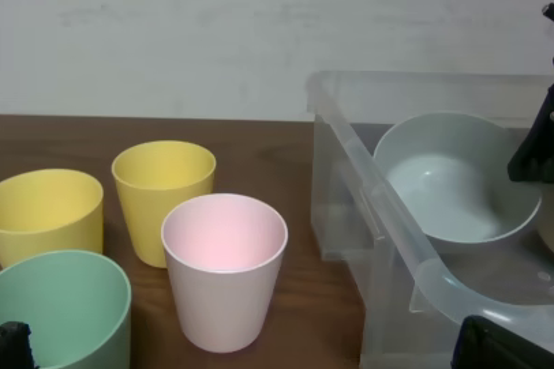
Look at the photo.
How long is a straight line from the fingertips to the mint cup near [63, 292]?
0.187 metres
What lateral correction lines the TCP up with the pink cup near [224, 228]?
Left: 0.007 metres
how far do the fingers have to go forward to get to the pink cup near [224, 228]
0.189 metres
